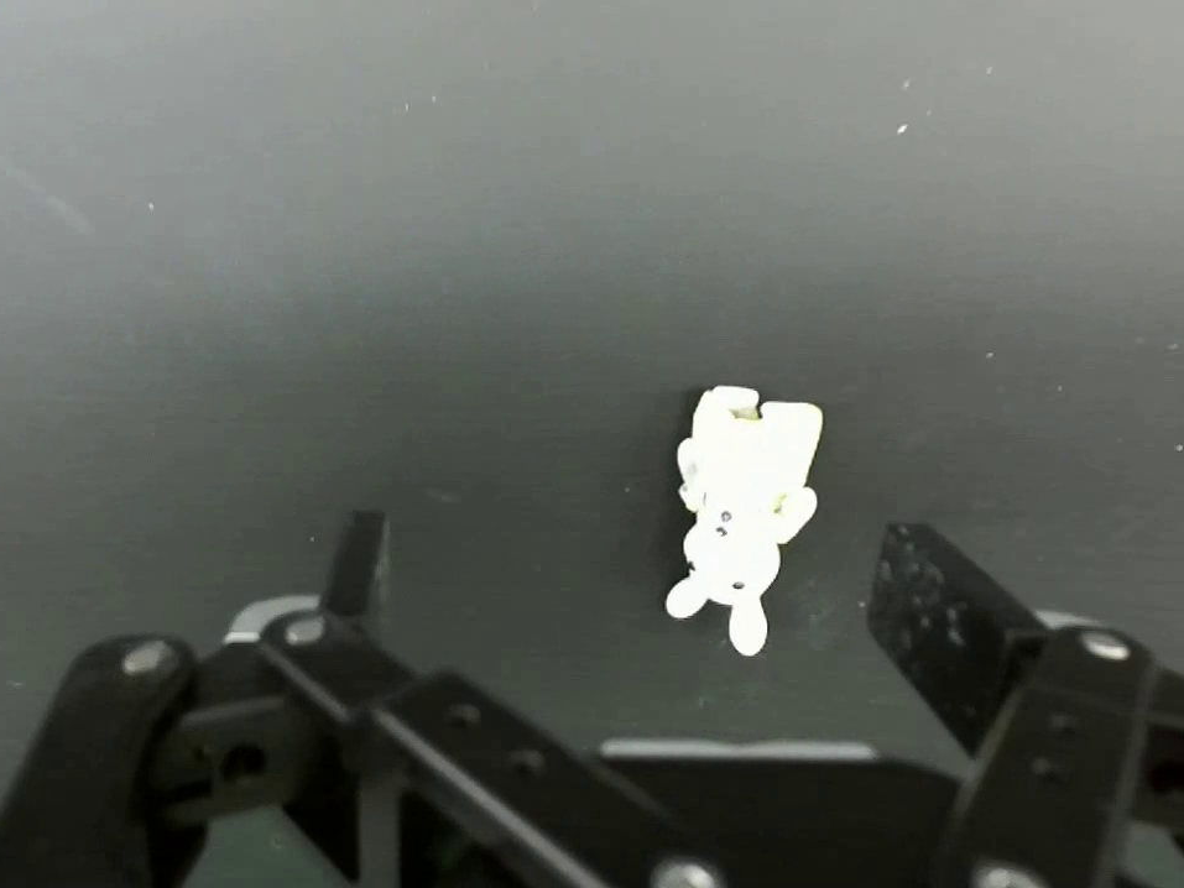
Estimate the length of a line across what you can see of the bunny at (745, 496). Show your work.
Real size: about 9.5 cm
Edge pixels: (734, 645), (754, 391)
Size in pixels = sqrt((754 - 734)^2 + (645 - 391)^2) = 255 px
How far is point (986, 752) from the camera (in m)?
0.09
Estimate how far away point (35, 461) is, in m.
0.33
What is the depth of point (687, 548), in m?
0.33
